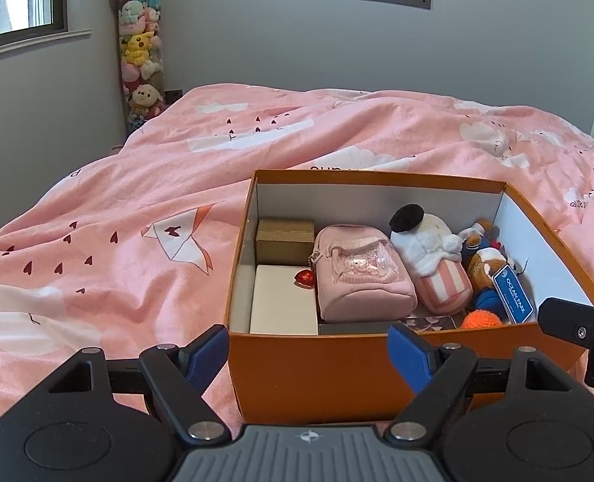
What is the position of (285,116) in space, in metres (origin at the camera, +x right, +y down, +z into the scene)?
(-0.025, -0.267, 0.708)

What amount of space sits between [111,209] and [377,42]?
187.0 centimetres

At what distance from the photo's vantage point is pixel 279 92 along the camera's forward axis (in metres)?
1.009

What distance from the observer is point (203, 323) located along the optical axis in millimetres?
308

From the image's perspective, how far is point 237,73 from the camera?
74.72 inches

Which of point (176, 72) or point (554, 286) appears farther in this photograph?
point (176, 72)

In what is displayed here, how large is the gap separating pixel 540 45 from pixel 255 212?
240.0 cm

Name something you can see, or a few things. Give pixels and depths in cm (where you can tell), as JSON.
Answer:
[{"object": "open orange box", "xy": [330, 379], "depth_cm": 19.9}, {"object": "white box", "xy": [282, 305], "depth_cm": 31.2}, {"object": "gold box", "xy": [284, 240], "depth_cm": 34.4}, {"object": "pink mini backpack", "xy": [360, 282], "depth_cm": 29.8}, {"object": "striped cup", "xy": [436, 259], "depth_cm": 31.8}, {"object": "orange knitted ball", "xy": [483, 321]}]

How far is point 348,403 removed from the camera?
0.216 m

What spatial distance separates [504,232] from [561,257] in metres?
0.108

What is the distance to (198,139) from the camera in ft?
1.885

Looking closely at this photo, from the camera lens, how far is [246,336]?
0.177 meters

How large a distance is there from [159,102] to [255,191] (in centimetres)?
187.8

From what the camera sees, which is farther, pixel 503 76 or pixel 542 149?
pixel 503 76

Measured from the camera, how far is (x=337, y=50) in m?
1.786

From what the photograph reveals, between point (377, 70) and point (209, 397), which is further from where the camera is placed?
point (377, 70)

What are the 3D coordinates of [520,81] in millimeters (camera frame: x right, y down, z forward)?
(1452, -1063, 1733)

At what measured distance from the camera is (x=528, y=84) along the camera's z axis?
1.732m
